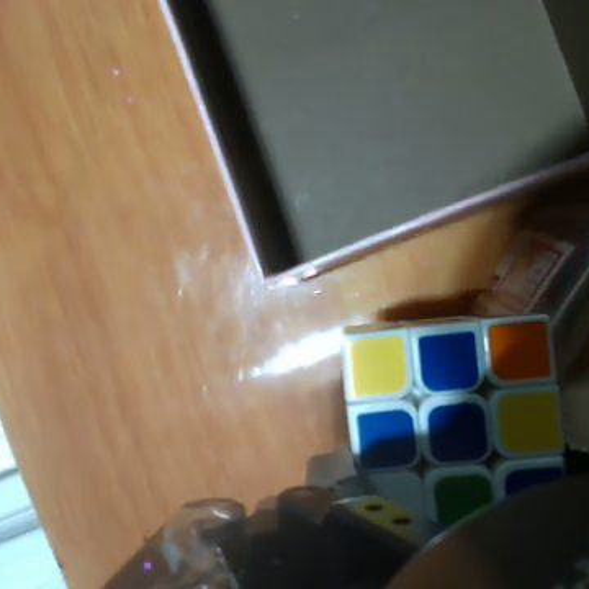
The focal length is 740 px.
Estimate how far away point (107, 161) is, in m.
0.33
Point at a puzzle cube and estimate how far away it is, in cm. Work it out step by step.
Pixel: (454, 416)
Edge pixels: (422, 433), (490, 427)
Size in the image = √((490 − 422)² + (433 − 427)²) = 68 px
Actual size ≈ 1.5 cm
Depth = focal length × actual size ÷ size in the image = 740 × 1.5 ÷ 68 = 16.3 cm
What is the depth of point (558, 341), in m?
0.27
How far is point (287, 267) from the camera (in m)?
0.30
